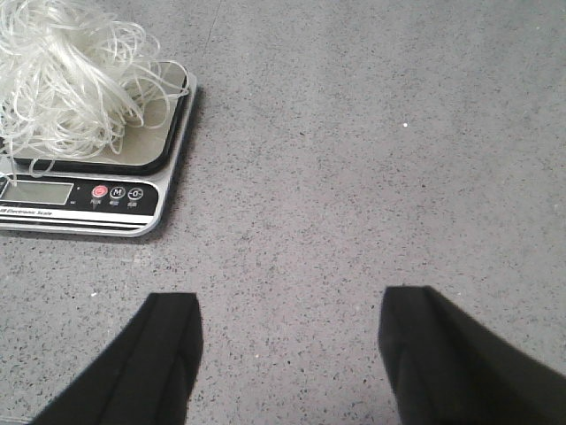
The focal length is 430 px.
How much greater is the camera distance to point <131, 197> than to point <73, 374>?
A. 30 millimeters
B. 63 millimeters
B
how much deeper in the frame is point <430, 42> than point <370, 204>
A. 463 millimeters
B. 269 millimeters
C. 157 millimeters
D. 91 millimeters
C
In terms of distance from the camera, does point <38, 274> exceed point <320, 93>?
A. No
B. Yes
A
